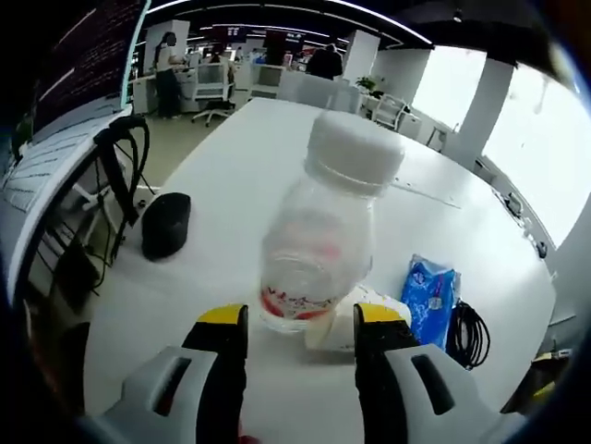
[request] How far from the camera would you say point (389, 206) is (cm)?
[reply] Point (389, 206) sits about 34.5 cm away.
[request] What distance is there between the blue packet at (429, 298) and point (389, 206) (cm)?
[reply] My estimate is 20.1 cm.
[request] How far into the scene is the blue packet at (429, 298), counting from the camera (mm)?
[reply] Maybe 185 mm.
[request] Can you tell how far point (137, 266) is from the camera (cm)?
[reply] The camera is 16.0 cm from point (137, 266).
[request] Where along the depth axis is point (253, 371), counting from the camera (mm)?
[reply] Point (253, 371) sits about 128 mm away.
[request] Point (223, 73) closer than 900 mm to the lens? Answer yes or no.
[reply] No
